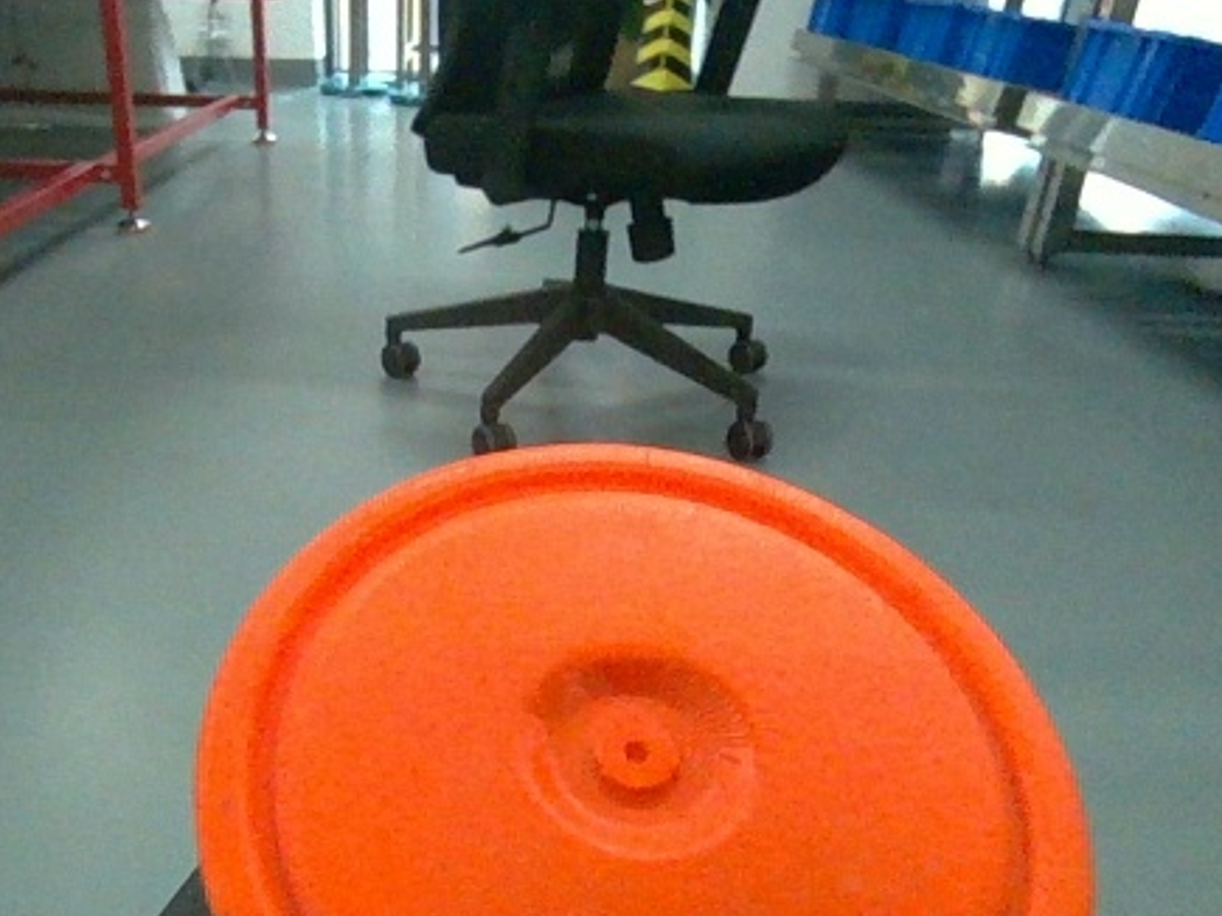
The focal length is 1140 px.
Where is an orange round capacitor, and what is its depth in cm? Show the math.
Position in the image: (653, 833)
Opposite edges: (198, 848), (1088, 848)
Apparent span = 1088 - 198 = 890 px
Actual span ~ 5.0 cm
Depth = focal length * actual span / apparent span = 1140 * 5.0 / 890 = 6.4 cm
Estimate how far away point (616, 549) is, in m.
0.067
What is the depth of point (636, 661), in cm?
6.4
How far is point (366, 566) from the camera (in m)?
0.067
